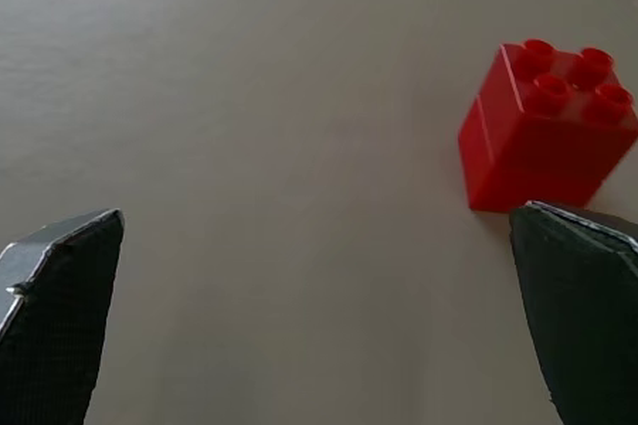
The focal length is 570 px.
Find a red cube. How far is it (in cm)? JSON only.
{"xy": [547, 123], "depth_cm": 14.3}
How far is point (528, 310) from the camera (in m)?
0.094
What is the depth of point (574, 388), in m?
0.078
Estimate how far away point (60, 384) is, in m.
0.073
